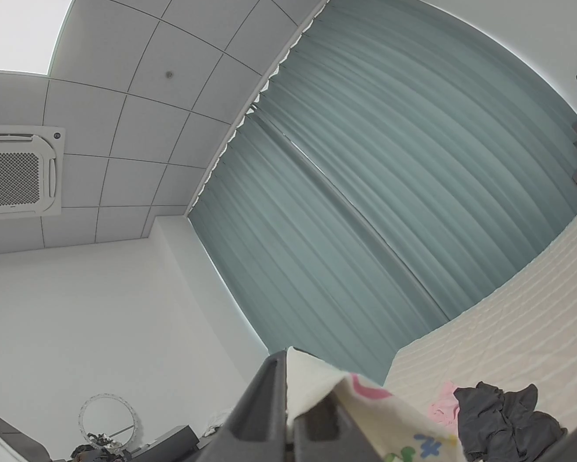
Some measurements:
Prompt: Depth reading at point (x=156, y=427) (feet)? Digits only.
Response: 4.5

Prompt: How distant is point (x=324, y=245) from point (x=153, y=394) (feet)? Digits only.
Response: 6.8

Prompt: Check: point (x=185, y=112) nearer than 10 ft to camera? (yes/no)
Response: Yes

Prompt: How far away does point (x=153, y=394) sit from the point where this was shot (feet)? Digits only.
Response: 5.2

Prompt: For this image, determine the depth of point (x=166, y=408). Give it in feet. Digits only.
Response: 5.1

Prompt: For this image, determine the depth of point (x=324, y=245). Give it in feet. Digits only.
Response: 6.2

